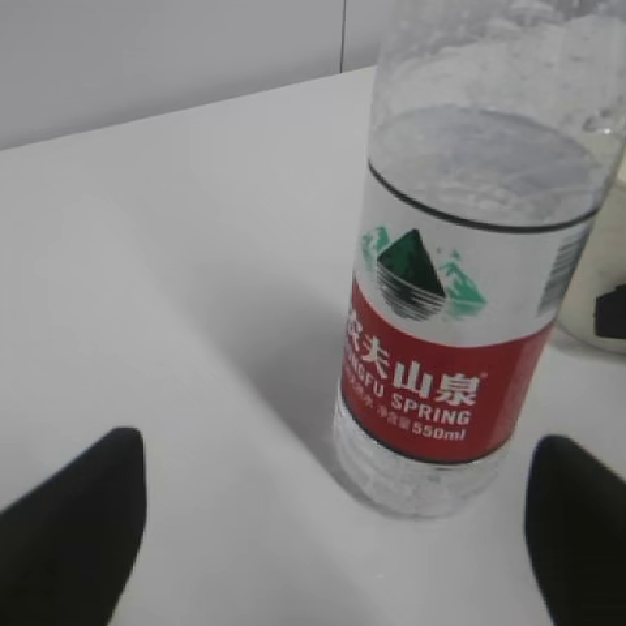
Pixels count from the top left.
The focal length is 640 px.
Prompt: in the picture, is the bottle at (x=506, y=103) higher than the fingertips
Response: Yes.

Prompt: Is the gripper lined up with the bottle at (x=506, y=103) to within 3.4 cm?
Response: No.

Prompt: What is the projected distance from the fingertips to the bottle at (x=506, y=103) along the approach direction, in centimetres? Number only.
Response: 4.0

